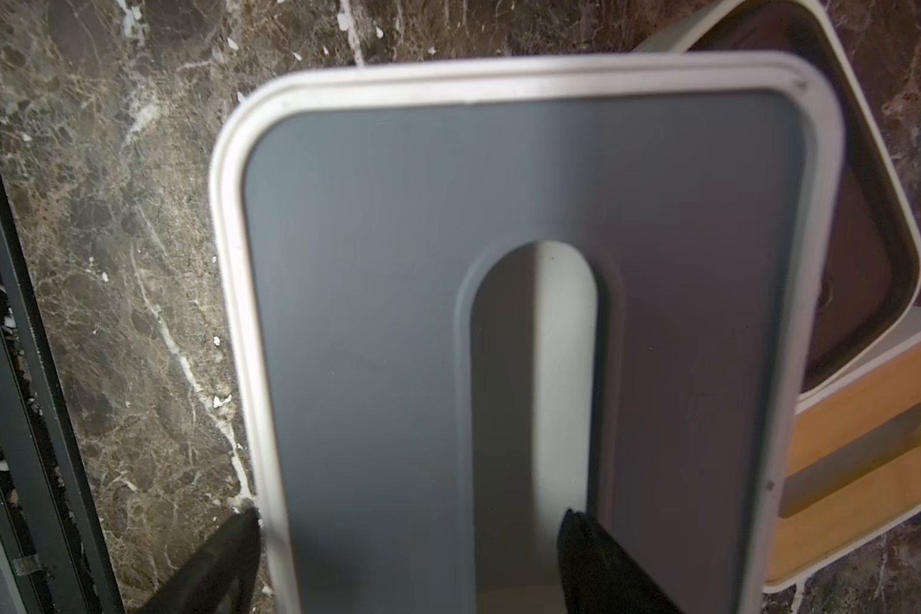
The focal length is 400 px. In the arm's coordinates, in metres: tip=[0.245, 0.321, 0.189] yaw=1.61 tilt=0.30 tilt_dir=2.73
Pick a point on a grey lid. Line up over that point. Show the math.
Grey lid: at (364, 305)
Where the gripper would land: (407, 532)
Offset right in the image: about -0.010 m
Offset up in the image: about 0.052 m
Image right, in the arm's axes = (cos(yaw), sin(yaw)) = (cos(1.61), sin(1.61)) = (-0.039, 0.999)
Image up, in the arm's axes = (-sin(yaw), cos(yaw)) = (-0.999, -0.039)
Move = offset right * image right + offset up * image up = -0.010 * (-0.039, 0.999) + 0.052 * (-0.999, -0.039) = (-0.052, -0.012) m
Target = tip + move = (0.245, 0.321) + (-0.052, -0.012) = (0.193, 0.309) m
Length of the move = sqrt((-0.052)^2 + (-0.012)^2) = 0.053 m
Lined up before moving (within 0.02 m)? 0.053 >= 0.02, so no
